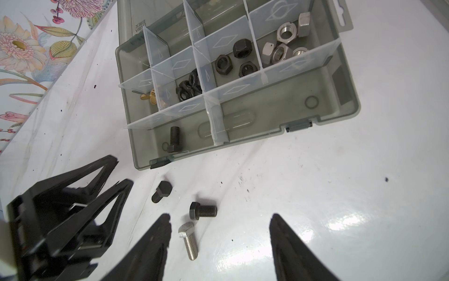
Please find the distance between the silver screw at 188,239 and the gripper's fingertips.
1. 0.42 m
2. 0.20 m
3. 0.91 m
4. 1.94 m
2
